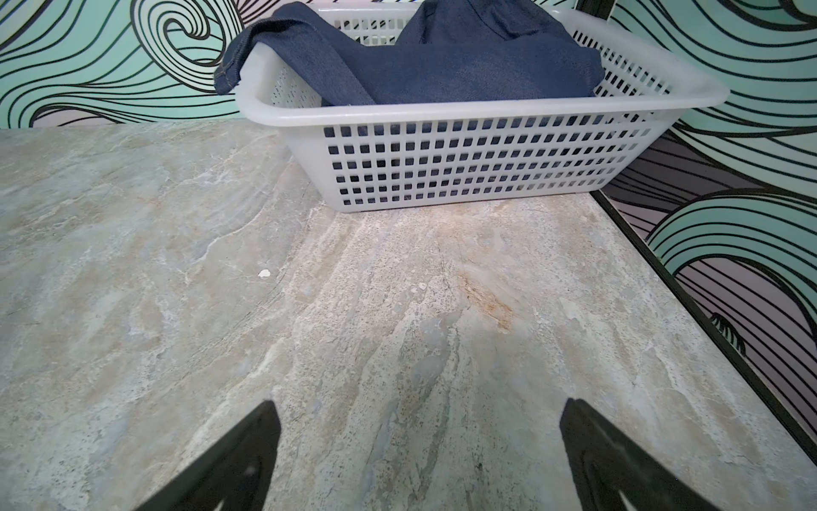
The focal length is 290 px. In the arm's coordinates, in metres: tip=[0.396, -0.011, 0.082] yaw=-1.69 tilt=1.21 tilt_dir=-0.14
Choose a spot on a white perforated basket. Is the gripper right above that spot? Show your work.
White perforated basket: pixel (464, 163)
Going straight down, the gripper lands at: (408, 459)
Offset right in the picture ≈ 0.039 m
Offset up in the picture ≈ 0.172 m
Picture right, in the arm's axes = (cos(yaw), sin(yaw)) = (cos(-1.69), sin(-1.69)) = (-0.119, -0.993)
Picture up, in the arm's axes = (-sin(yaw), cos(yaw)) = (0.993, -0.119)
Move = offset right × picture right + offset up × picture up = 0.039 × (-0.119, -0.993) + 0.172 × (0.993, -0.119) = (0.166, -0.059) m
New position = tip + move = (0.396, -0.011) + (0.166, -0.059) = (0.562, -0.070) m
Length of the move = √(0.166² + (-0.059)²) = 0.176 m
Lined up (within 0.02 m)? 0.176 ≥ 0.02, so no
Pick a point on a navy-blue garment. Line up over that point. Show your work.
Navy-blue garment: pixel (441, 66)
Going straight down, the gripper lands at: (408, 459)
Offset right in the picture ≈ 0.019 m
Offset up in the picture ≈ 0.235 m
Picture right, in the arm's axes = (cos(yaw), sin(yaw)) = (cos(-1.69), sin(-1.69)) = (-0.119, -0.993)
Picture up, in the arm's axes = (-sin(yaw), cos(yaw)) = (0.993, -0.119)
Move = offset right × picture right + offset up × picture up = 0.019 × (-0.119, -0.993) + 0.235 × (0.993, -0.119) = (0.231, -0.047) m
New position = tip + move = (0.396, -0.011) + (0.231, -0.047) = (0.627, -0.058) m
Length of the move = √(0.231² + (-0.047)²) = 0.236 m
Lined up already (within 0.02 m)? 0.236 ≥ 0.02, so no
